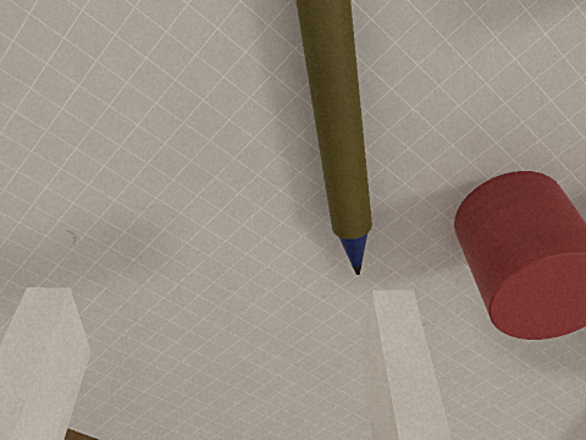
Does point x=473, y=6 sit beyond the 33 centimeters mark from the camera? (yes/no)
no

Measure how far the cylinder located at x=534, y=257 and the marker located at x=338, y=119 are from each other.
about 6.1 centimeters

How far back from the lens is the cylinder located at x=534, y=257?
about 14.1 centimeters

